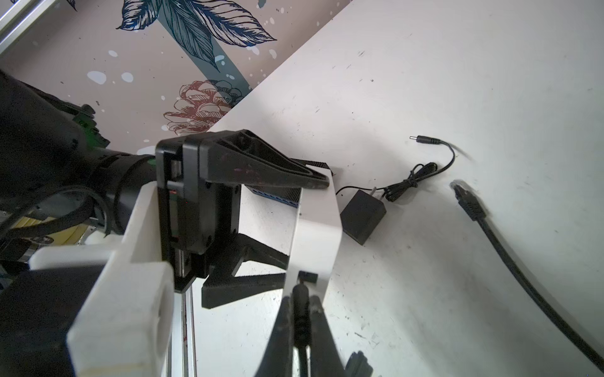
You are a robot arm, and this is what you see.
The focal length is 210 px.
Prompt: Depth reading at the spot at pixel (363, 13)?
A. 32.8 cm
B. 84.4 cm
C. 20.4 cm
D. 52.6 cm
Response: D

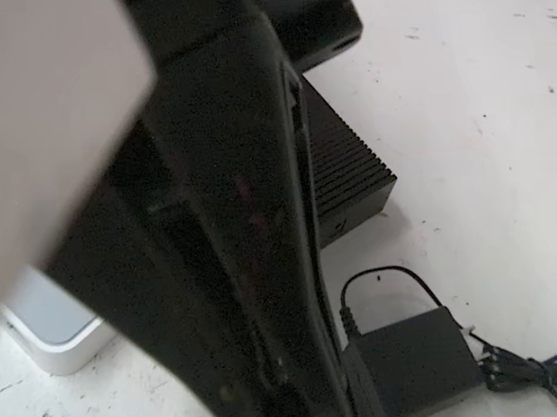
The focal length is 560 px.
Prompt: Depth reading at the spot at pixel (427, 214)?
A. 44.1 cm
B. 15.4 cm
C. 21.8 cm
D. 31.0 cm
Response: D

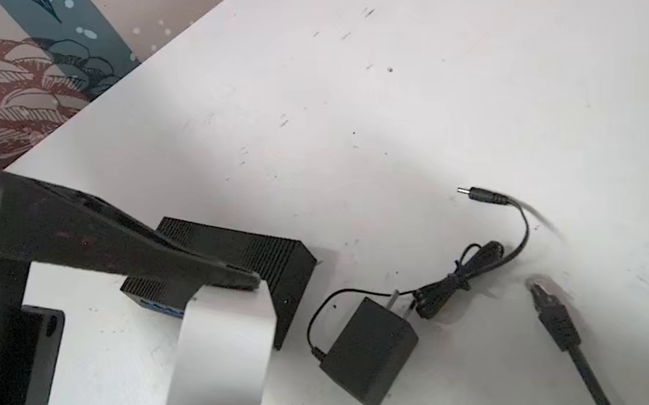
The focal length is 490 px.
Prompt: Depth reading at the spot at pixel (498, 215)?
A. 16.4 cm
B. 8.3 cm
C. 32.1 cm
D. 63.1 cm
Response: C

